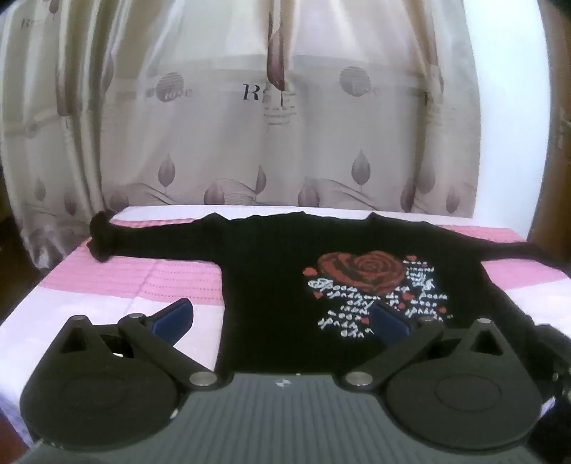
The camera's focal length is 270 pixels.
How far does the camera sit from the spot at x=312, y=263? -> The range from the camera to the spot at x=312, y=263 is 44.7 centimeters.
Not the pixel distance, the real one: how far is the spot at x=89, y=216 from the spot at x=479, y=62? -> The spot at x=89, y=216 and the spot at x=479, y=62 sit about 130.9 centimeters from each other.
does the spot at x=262, y=156 sit further than 50 centimeters away from the lens
Answer yes or no. -> Yes
what is distance of the spot at x=479, y=62 to the camera -> The estimated depth of the spot at x=479, y=62 from the camera is 52.0 centimeters.
Does the spot at x=410, y=292 fall at a range of less than 60 centimeters from the camera? Answer yes or no. -> Yes
